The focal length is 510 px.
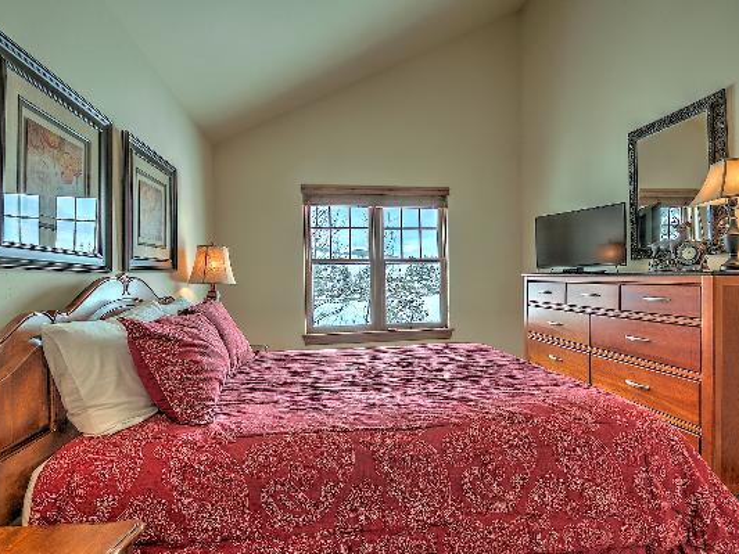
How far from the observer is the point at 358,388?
2.11 metres

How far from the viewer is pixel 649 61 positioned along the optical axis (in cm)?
348

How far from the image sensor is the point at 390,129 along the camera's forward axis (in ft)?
16.3

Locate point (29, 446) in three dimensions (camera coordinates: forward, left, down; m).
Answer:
(1.46, 0.96, 0.48)

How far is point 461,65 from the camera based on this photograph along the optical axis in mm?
5077

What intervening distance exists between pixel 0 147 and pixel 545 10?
465 centimetres

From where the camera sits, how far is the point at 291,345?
4910 millimetres

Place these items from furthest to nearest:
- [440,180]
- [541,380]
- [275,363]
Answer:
1. [440,180]
2. [275,363]
3. [541,380]

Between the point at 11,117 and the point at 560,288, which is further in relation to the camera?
the point at 560,288

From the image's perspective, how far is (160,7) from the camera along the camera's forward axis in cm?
255

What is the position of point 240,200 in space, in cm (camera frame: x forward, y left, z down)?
(484, 121, -73)

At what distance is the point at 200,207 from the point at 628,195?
3.38 metres

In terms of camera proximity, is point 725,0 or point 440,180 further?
point 440,180

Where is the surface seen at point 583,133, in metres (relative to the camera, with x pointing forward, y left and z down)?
(4.24, -1.78, -1.19)

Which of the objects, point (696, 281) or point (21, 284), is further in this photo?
point (696, 281)

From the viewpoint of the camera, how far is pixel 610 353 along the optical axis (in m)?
3.05

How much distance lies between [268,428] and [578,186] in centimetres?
366

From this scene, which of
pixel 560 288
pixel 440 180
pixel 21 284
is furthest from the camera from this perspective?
pixel 440 180

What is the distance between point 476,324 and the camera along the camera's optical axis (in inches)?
203

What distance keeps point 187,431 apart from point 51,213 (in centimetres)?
99

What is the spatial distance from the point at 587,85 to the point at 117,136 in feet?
11.6

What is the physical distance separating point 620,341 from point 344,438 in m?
2.10

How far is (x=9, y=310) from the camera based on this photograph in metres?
1.66
